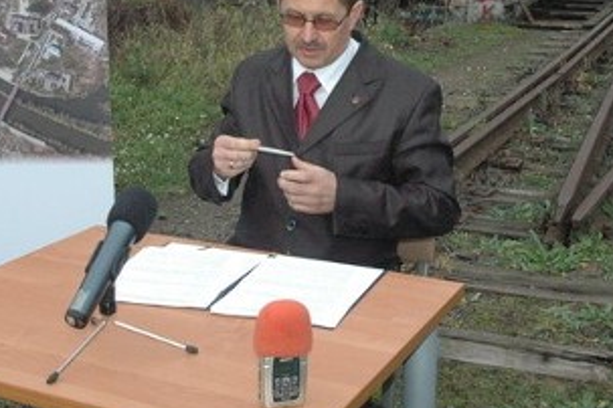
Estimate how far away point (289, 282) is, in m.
2.264
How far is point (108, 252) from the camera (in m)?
1.934
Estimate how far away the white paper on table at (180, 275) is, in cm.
235.7
